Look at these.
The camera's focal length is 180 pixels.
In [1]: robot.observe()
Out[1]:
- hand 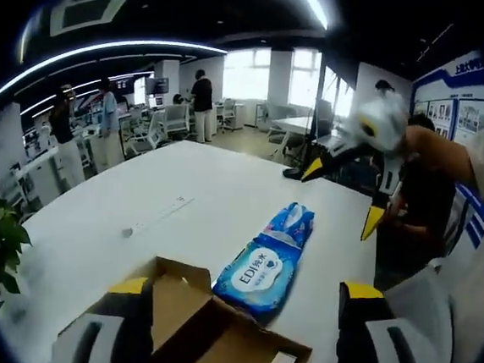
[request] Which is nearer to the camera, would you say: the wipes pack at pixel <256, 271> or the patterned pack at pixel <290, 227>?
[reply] Depth-wise, of the wipes pack at pixel <256, 271> and the patterned pack at pixel <290, 227>, the nearer is the wipes pack.
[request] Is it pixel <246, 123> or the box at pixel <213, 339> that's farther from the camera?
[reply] Of pixel <246, 123> and the box at pixel <213, 339>, the one with the larger depth is pixel <246, 123>.
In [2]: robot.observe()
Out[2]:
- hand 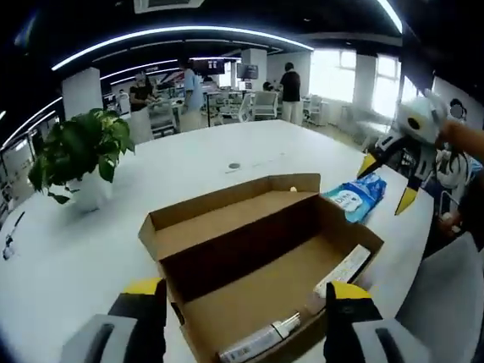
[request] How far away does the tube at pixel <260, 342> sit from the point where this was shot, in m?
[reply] The tube at pixel <260, 342> sits 0.15m from the camera.
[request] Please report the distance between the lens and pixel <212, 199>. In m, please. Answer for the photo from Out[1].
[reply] The camera sees pixel <212, 199> at a depth of 0.56m.
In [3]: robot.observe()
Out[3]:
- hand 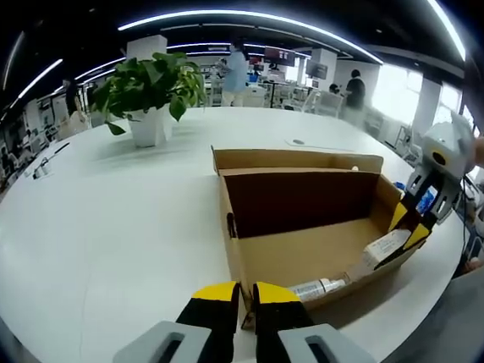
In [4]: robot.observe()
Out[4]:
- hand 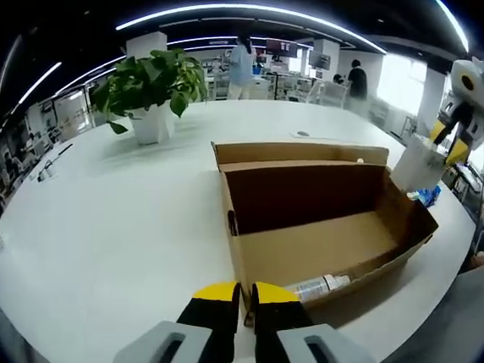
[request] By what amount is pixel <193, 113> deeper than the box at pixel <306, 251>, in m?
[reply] The depth offset of pixel <193, 113> relative to the box at pixel <306, 251> is 0.55m.
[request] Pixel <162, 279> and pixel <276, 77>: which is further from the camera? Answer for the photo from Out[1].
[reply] Seen from the camera, of pixel <162, 279> and pixel <276, 77> the further one is pixel <276, 77>.
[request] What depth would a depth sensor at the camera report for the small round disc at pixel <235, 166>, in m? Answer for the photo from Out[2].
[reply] Judging by eye, the small round disc at pixel <235, 166> is 0.59m from the camera.
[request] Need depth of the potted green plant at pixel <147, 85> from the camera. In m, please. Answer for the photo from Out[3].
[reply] The photo places the potted green plant at pixel <147, 85> at a depth of 0.35m.
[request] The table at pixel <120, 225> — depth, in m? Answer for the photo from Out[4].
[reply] The z-distance from the camera to the table at pixel <120, 225> is 0.25m.
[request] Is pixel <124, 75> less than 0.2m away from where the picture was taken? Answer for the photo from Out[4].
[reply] No
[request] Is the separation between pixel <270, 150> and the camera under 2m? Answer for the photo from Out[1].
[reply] No
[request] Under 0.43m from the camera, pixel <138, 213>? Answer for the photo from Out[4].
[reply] Yes
